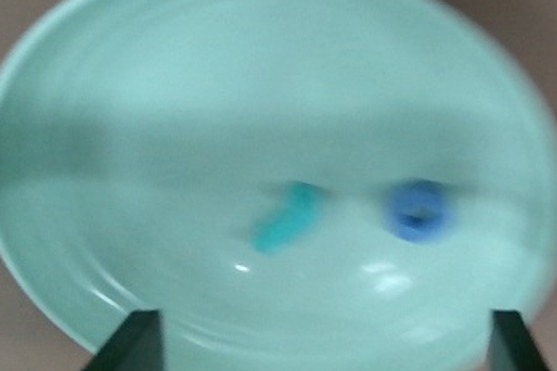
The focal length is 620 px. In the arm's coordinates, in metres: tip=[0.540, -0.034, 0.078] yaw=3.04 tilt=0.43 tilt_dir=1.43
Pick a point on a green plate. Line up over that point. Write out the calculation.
Green plate: pixel (204, 80)
Spot straight below the gripper: (340, 163)
Gap right in the picture ≈ -0.046 m
Gap up in the picture ≈ 0.036 m
Picture right, in the arm's axes = (cos(yaw), sin(yaw)) = (cos(3.04), sin(3.04)) = (-0.995, 0.101)
Picture up, in the arm's axes = (-sin(yaw), cos(yaw)) = (-0.101, -0.995)
Move = gap right × picture right + gap up × picture up = -0.046 × (-0.995, 0.101) + 0.036 × (-0.101, -0.995) = (0.042, -0.040) m
Target = tip + move = (0.540, -0.034) + (0.042, -0.040) = (0.582, -0.074) m
Distance to move = √(0.042² + (-0.040)²) = 0.058 m
Already lined up (within 0.02 m)? 0.058 ≥ 0.02, so no
